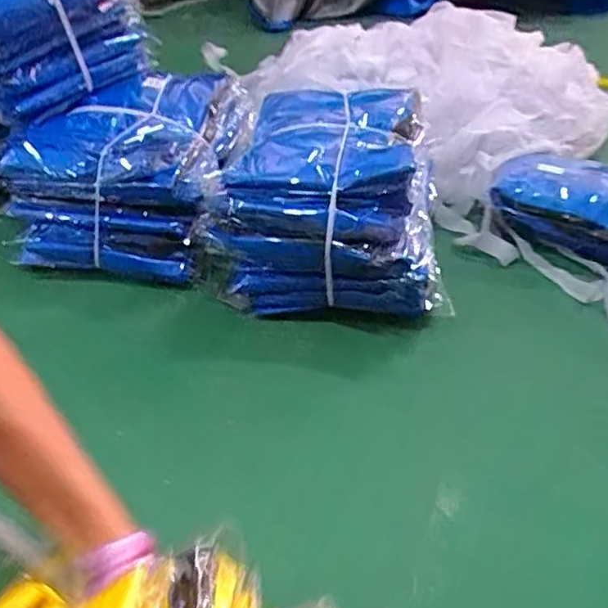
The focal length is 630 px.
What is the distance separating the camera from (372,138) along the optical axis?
0.843 meters

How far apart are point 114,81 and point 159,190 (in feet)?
0.907

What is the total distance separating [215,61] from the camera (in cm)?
177.7

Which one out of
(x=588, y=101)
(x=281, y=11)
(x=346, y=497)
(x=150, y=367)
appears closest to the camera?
(x=346, y=497)

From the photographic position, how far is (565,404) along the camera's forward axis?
77.9 cm

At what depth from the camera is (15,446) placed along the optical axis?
15.59 inches

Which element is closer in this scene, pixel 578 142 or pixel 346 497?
pixel 346 497

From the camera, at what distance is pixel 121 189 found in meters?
0.878

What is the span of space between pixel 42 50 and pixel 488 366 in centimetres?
76.6

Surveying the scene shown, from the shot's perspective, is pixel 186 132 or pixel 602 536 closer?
pixel 602 536

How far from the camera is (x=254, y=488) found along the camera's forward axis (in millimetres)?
766

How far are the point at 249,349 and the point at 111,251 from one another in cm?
26.9

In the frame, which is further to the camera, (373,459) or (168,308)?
(168,308)

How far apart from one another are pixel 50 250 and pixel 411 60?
2.819 ft

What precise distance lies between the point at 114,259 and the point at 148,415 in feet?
0.793

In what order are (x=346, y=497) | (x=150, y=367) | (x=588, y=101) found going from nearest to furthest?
1. (x=346, y=497)
2. (x=150, y=367)
3. (x=588, y=101)

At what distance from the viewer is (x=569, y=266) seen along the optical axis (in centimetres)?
99.1

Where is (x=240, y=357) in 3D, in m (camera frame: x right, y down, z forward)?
(-0.081, 0.068, 0.811)

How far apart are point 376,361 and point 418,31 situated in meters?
0.928

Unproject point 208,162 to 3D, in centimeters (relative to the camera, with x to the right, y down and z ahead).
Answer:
(-14.0, -20.7, 92.4)

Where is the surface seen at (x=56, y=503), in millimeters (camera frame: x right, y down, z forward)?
(-155, 125, 399)

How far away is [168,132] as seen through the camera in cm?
89.4

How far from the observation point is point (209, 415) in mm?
805
